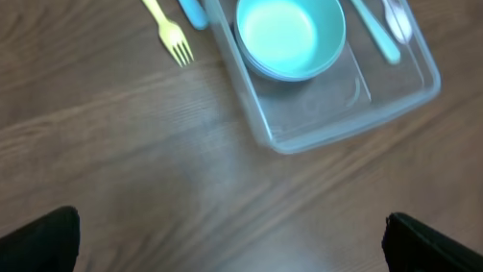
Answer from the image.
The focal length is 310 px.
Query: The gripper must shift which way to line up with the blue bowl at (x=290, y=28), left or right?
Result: Right, as far as I can tell.
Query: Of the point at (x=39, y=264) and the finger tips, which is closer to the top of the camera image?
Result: The finger tips are closer to the top edge than the point at (x=39, y=264).
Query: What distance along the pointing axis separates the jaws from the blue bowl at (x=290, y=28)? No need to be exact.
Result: 31 centimeters along the approach axis.
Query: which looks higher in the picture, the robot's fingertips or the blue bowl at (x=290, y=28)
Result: The blue bowl at (x=290, y=28) is higher in the picture.
